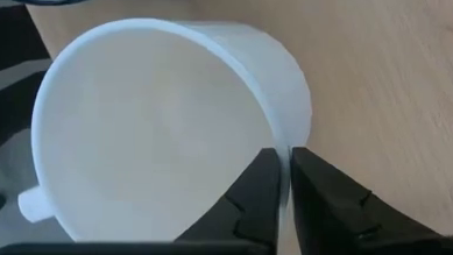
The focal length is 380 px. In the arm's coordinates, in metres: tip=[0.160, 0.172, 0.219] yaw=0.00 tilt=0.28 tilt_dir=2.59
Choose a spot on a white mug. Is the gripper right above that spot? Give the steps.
White mug: at (170, 96)
Going straight down, the gripper lands at: (308, 96)
Error right in the picture ≈ -0.048 m
Error up in the picture ≈ 0.010 m
Picture right, in the arm's axes = (cos(yaw), sin(yaw)) = (cos(0.00), sin(0.00)) = (1.000, 0.000)
Picture up, in the arm's axes = (-sin(yaw), cos(yaw)) = (0.000, 1.000)
Move = error right × picture right + error up × picture up = -0.048 × (1.000, 0.000) + 0.010 × (0.000, 1.000) = (-0.048, 0.010) m
Target = tip + move = (0.160, 0.172) + (-0.048, 0.010) = (0.112, 0.182) m
Distance to move = √((-0.048)² + 0.010²) = 0.049 m
Lined up (within 0.02 m)? 0.049 ≥ 0.02, so no
